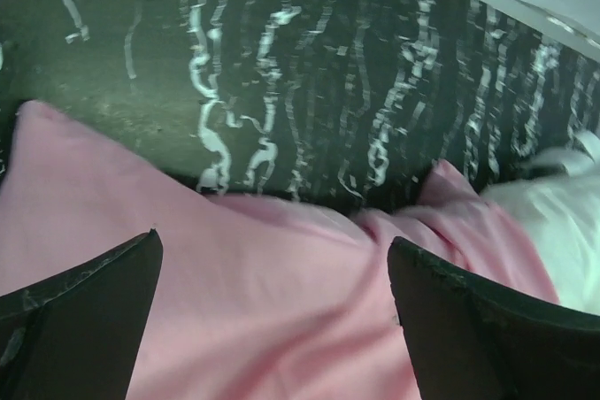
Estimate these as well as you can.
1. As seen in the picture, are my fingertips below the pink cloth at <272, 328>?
No.
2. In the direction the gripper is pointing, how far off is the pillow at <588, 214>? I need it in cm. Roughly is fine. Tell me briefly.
Looks like 12 centimeters.
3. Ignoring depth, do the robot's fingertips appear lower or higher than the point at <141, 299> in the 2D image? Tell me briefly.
In the 2D image, the robot's fingertips appear higher than the point at <141, 299>.
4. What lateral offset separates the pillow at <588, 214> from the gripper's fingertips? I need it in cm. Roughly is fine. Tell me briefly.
It comes to 28 centimeters right.
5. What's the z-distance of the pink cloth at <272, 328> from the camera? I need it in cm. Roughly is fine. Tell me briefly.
I'd say 23 centimeters.
